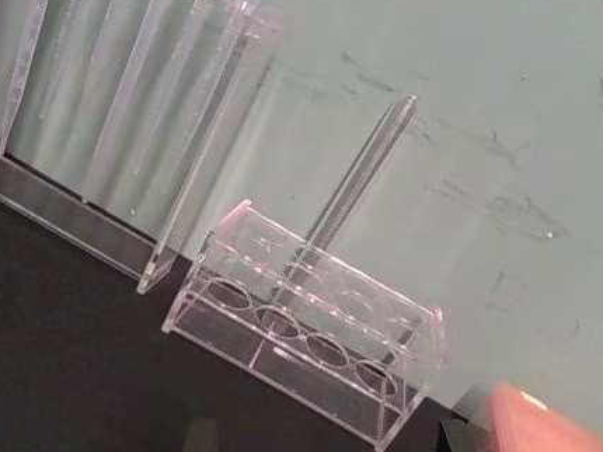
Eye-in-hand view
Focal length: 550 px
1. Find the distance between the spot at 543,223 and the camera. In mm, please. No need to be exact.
359 mm
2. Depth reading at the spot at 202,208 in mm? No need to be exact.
407 mm
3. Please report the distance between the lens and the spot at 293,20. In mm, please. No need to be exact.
358 mm
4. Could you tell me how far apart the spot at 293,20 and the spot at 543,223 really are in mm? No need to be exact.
207 mm
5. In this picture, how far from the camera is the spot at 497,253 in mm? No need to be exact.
371 mm
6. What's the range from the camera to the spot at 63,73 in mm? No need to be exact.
395 mm
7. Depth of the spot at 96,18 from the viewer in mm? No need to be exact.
377 mm
